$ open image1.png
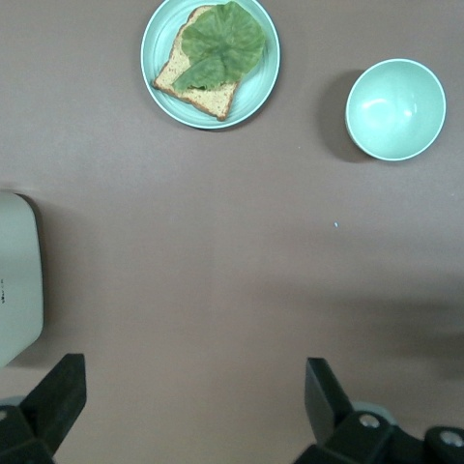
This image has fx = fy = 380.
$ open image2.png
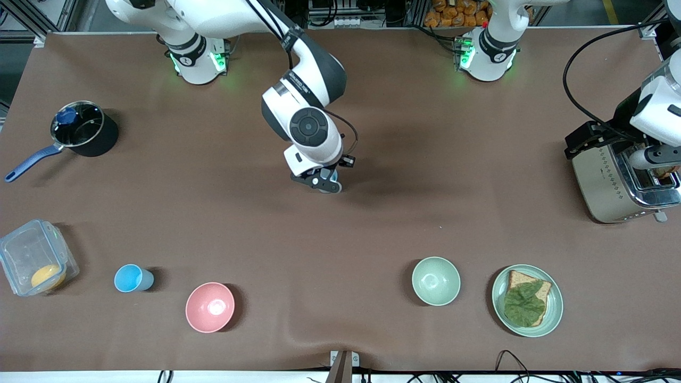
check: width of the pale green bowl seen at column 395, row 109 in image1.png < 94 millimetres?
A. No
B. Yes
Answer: A.
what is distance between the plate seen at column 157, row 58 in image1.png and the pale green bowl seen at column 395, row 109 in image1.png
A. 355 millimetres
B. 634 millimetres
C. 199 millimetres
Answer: A.
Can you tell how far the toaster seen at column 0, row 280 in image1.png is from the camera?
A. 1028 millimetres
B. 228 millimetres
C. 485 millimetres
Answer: C.
